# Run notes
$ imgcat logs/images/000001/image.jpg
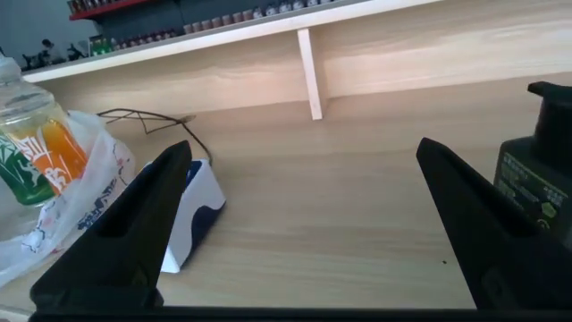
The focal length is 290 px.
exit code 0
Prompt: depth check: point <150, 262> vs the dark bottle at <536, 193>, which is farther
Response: The dark bottle at <536, 193>

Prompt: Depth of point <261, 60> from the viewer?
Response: 59.0 centimeters

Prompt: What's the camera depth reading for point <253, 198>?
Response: 37.0 centimeters

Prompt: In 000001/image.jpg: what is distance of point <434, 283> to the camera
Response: 22.9 centimeters

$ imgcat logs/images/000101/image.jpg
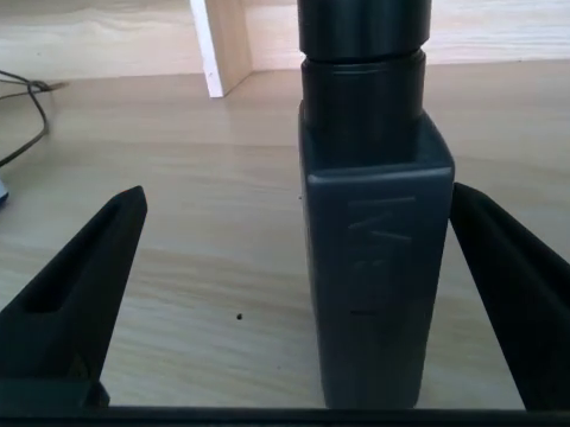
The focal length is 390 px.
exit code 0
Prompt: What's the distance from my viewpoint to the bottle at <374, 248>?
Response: 9.7 centimeters

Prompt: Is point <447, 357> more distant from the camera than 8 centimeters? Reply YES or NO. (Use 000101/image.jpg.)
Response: YES

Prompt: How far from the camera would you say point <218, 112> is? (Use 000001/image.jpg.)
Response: 67.7 centimeters

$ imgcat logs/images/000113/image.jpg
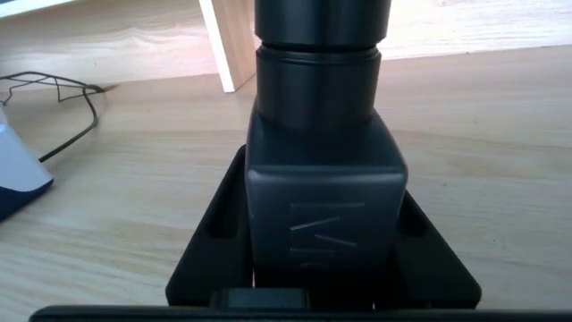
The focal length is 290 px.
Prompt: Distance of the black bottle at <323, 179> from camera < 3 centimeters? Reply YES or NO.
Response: NO

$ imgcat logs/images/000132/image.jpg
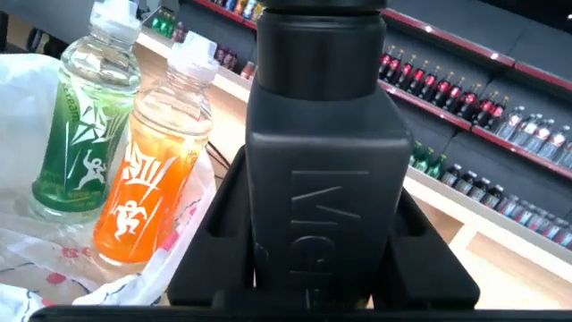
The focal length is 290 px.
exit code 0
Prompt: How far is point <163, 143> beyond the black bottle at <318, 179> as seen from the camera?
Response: 16.7 centimeters

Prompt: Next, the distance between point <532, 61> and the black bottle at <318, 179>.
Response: 231.7 centimeters

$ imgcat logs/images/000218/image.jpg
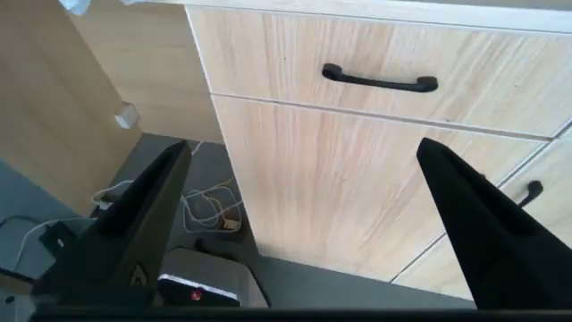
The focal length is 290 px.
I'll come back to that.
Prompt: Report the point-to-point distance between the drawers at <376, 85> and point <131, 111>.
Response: 120.0 centimeters

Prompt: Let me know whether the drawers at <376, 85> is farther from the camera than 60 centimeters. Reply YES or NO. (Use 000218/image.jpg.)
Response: NO

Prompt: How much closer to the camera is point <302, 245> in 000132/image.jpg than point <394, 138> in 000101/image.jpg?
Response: 2.3 centimeters

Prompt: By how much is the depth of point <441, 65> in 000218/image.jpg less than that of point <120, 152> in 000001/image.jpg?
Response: 11.6 centimeters

